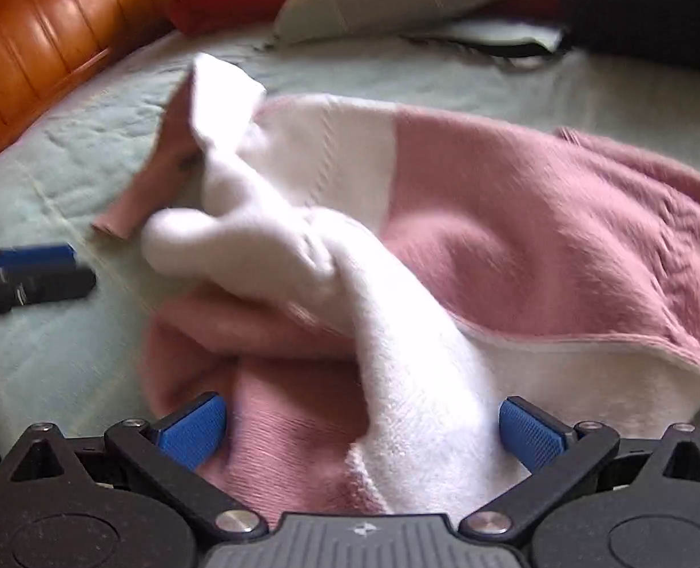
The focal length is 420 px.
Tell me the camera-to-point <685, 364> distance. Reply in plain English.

0.117 metres, roughly.

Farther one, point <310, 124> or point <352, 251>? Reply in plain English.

Point <310, 124> is farther.

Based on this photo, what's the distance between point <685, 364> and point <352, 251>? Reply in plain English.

About 0.132 metres apart.

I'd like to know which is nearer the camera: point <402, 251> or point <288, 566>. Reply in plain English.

That would be point <288, 566>.

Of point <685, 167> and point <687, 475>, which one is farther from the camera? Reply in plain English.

Point <685, 167>.

